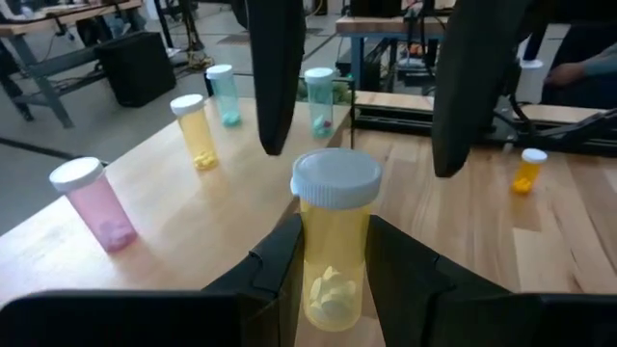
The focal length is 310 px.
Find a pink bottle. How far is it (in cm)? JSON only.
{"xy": [78, 178], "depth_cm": 17.6}
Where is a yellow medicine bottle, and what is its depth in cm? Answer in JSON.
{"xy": [337, 173], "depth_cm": 9.0}
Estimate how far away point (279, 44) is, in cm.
9.5
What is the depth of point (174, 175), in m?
0.279
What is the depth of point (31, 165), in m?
2.260
